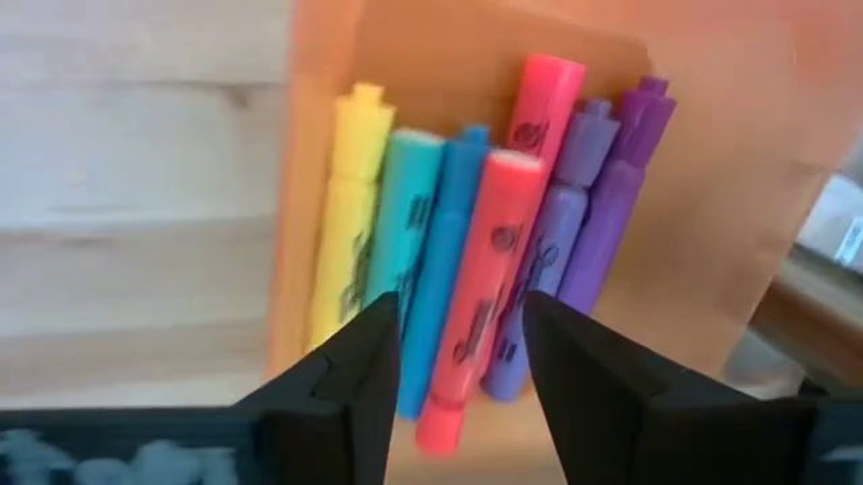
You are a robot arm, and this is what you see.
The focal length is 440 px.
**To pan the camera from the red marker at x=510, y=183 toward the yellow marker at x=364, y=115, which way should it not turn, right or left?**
Right.

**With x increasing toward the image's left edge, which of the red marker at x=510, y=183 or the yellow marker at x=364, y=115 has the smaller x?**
The red marker.

